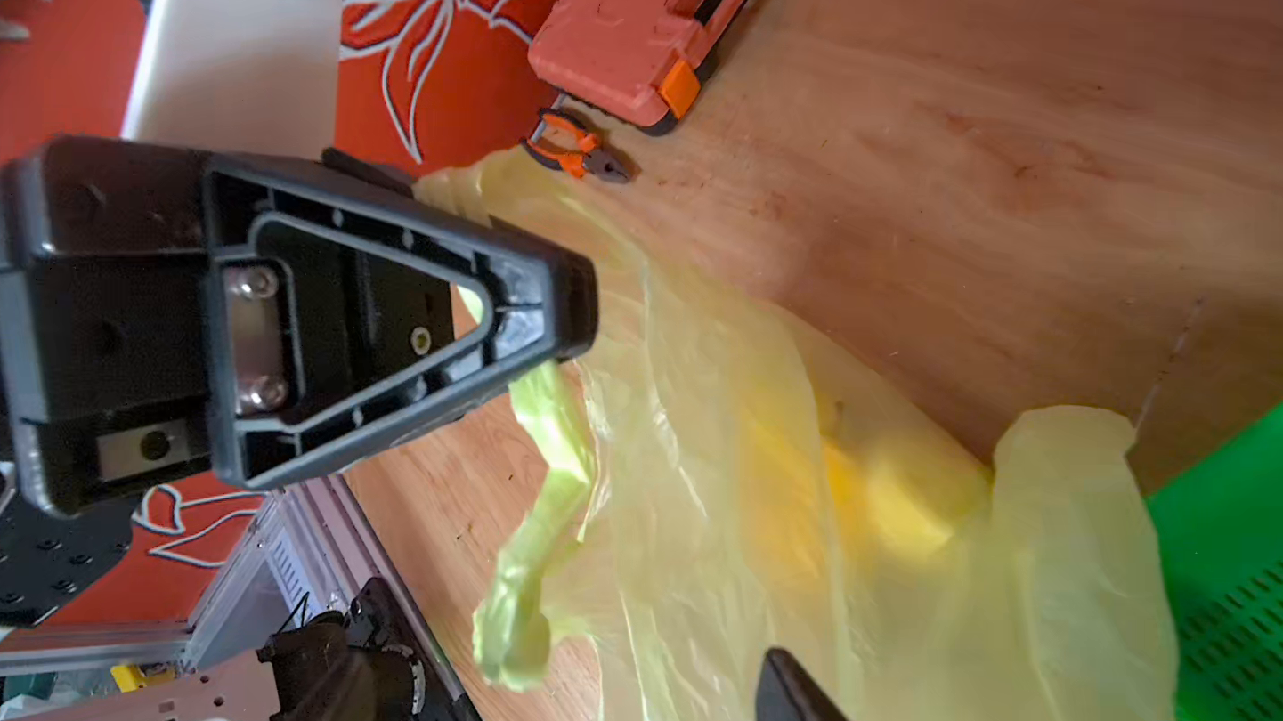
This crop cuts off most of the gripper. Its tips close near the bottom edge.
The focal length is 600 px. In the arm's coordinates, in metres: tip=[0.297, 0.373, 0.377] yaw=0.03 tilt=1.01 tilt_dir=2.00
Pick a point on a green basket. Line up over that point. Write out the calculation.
Green basket: pixel (1253, 506)
Going straight down, the gripper lands at: (872, 651)
Offset right in the image ≈ 0.174 m
Offset up in the image ≈ 0.058 m
Image right, in the arm's axes = (cos(yaw), sin(yaw)) = (cos(0.03), sin(0.03)) = (1.000, 0.030)
Image up, in the arm's axes = (-sin(yaw), cos(yaw)) = (-0.030, 1.000)
Move = offset right × image right + offset up × image up = 0.174 × (1.000, 0.030) + 0.058 × (-0.030, 1.000) = (0.172, 0.063) m
Goal = tip + move = (0.297, 0.373) + (0.172, 0.063) = (0.469, 0.436) m
Distance to move = √(0.172² + 0.063²) = 0.183 m
Lined up before the move (within 0.02 m)? 0.183 ≥ 0.02, so no
